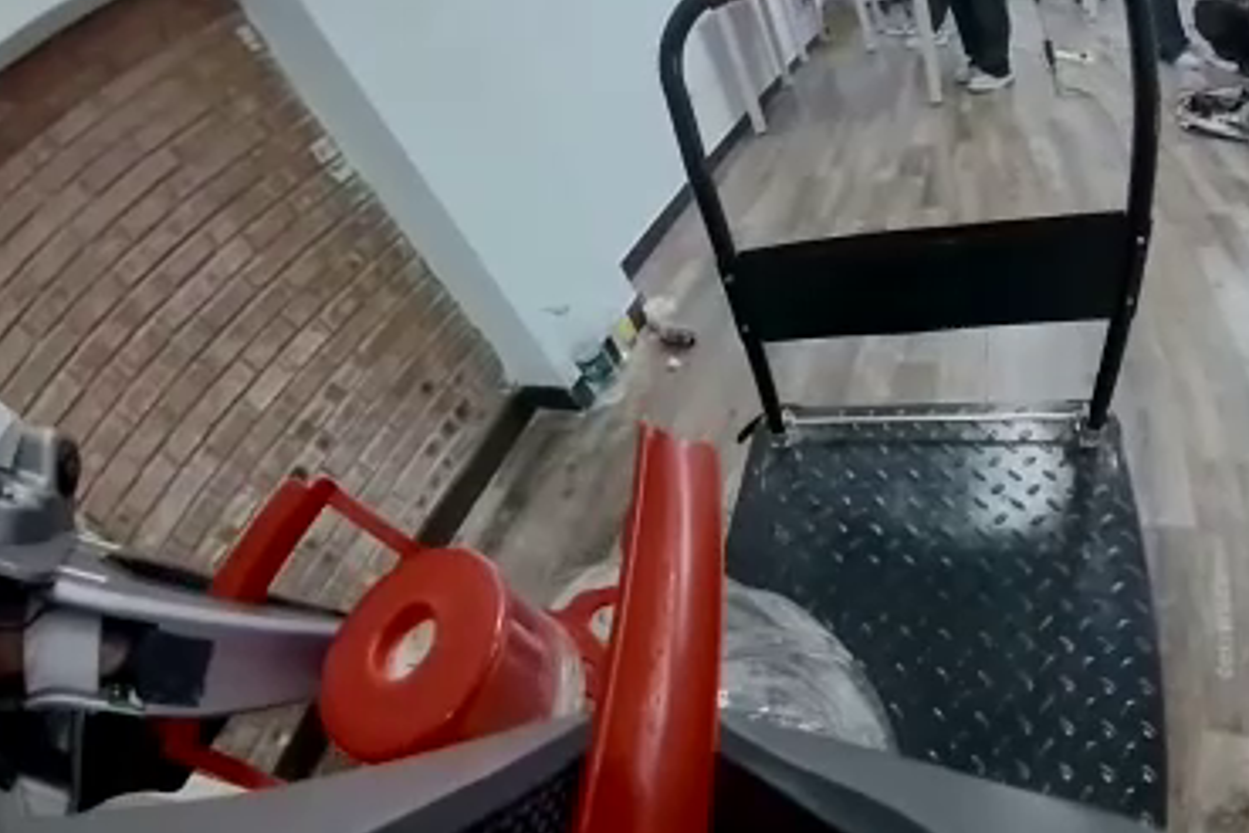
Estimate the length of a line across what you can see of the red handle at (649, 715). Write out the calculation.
Real size ≈ 2.1 cm
Edge pixels: (601, 707), (715, 728)
Size in the image = √((715 - 601)² + (728 - 707)²) = 116 px
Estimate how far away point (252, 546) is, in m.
0.142
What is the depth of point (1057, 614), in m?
0.509
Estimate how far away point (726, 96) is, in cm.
222.7
